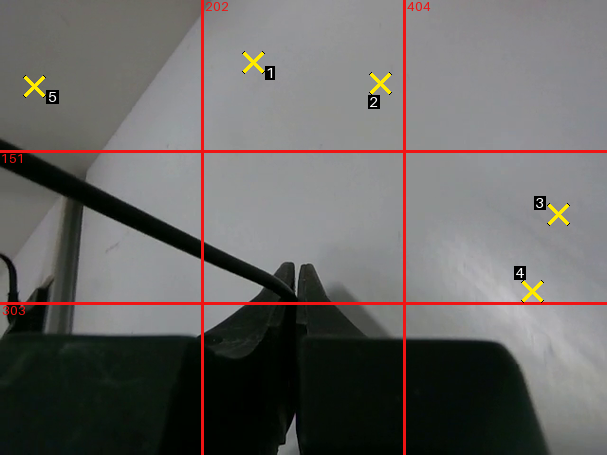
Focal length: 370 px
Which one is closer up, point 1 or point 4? point 4
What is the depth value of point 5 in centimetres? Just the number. 46.5
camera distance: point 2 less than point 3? No.
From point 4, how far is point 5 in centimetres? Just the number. 58.1
